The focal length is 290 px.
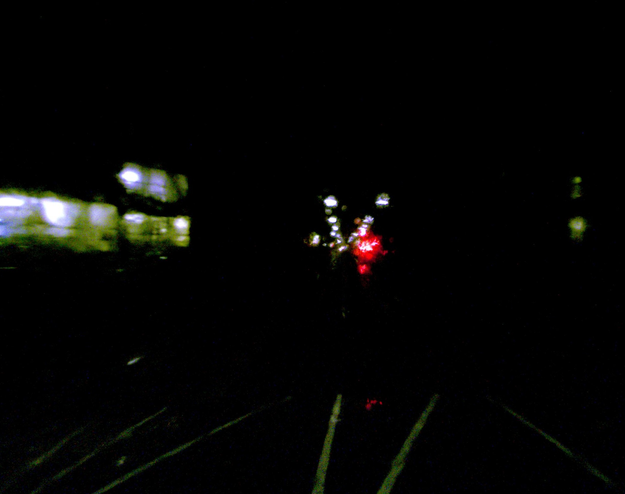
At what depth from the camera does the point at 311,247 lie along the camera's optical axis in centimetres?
5714

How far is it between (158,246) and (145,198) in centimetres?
435

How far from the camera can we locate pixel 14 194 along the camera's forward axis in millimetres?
14174

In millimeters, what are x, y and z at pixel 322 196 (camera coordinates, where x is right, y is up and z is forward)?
(1157, 4387, 25506)

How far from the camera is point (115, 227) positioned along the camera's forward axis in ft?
57.6

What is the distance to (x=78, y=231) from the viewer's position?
16022 millimetres

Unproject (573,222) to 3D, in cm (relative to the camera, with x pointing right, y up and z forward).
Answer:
(2247, 209, 2249)

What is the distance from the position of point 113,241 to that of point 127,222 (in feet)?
4.23

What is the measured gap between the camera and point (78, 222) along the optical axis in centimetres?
1602

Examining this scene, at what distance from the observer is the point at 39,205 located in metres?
17.7

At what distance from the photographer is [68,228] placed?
15696 mm

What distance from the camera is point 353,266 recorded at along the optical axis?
23.3 m

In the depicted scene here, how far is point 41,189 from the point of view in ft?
48.8

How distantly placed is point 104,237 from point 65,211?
13.7 feet

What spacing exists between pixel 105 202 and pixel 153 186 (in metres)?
6.59

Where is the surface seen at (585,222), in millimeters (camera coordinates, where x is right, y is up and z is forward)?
(22124, 1919, 21045)
